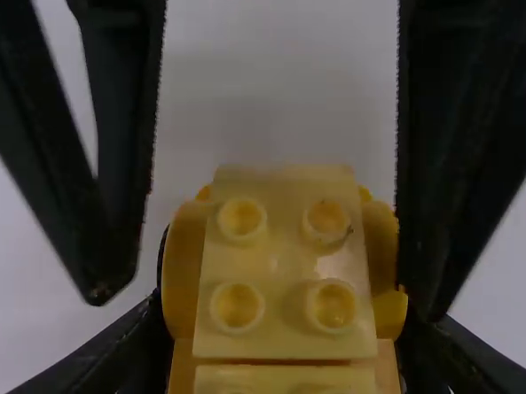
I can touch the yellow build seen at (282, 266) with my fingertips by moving 0.001 m right, 0.027 m up and 0.014 m back.
